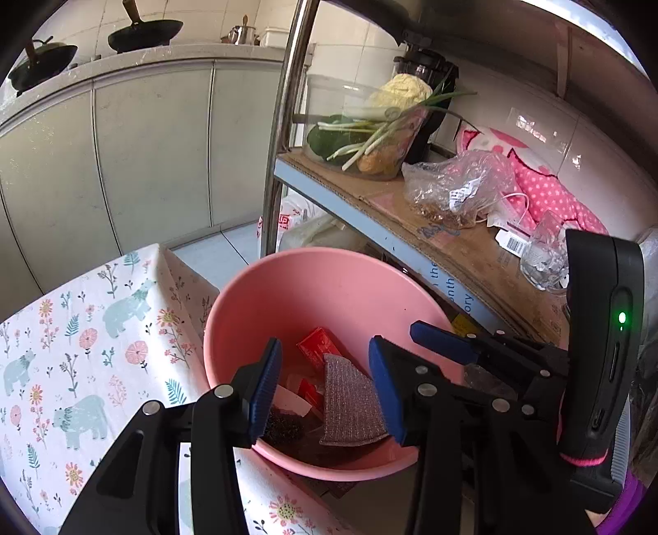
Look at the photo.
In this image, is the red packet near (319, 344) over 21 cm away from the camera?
Yes
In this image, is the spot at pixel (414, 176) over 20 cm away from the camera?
Yes
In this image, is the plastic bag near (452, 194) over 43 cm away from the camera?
No
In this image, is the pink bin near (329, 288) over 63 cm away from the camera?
No
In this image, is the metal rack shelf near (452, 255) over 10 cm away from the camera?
Yes
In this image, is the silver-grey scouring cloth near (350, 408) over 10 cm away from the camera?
Yes
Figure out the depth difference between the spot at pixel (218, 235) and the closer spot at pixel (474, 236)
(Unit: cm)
70.0
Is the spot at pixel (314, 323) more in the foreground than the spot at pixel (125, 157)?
Yes
